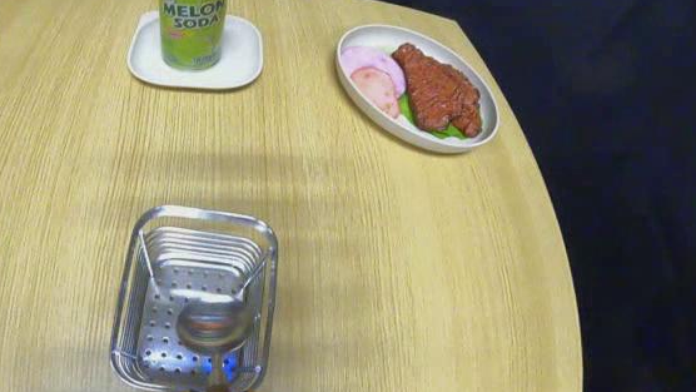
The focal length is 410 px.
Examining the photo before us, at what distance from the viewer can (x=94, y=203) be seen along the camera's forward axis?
0.910ft

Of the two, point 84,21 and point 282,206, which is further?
point 84,21

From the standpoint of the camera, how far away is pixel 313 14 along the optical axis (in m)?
0.50

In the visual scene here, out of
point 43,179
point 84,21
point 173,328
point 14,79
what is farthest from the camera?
point 84,21

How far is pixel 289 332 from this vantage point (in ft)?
0.91

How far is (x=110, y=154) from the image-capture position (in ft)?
1.00

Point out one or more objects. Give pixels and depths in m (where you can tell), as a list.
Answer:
- white coaster (148, 64): 0.366 m
- pale wood-grain table (399, 292): 0.327 m
- wire cutlery holder (163, 266)

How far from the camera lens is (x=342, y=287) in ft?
1.02

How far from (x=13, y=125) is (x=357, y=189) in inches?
13.04

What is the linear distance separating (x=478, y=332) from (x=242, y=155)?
0.27 m

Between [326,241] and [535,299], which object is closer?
[326,241]

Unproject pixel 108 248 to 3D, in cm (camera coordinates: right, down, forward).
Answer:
(-17.5, 4.3, 26.3)

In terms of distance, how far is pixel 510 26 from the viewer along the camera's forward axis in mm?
632

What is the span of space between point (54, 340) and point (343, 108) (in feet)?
1.17

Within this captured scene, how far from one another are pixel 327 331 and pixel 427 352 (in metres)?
0.09

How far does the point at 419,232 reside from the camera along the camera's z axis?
36.4cm

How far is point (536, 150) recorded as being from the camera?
0.71 meters

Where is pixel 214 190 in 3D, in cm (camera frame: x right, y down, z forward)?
(-10.6, -0.5, 31.8)
